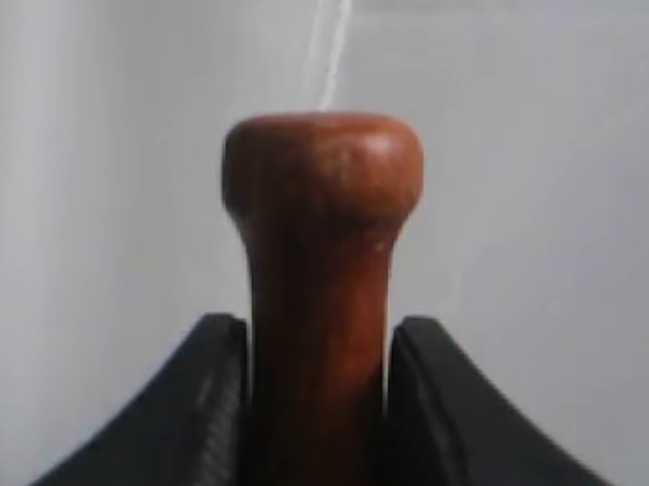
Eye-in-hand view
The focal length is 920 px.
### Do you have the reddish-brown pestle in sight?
Yes

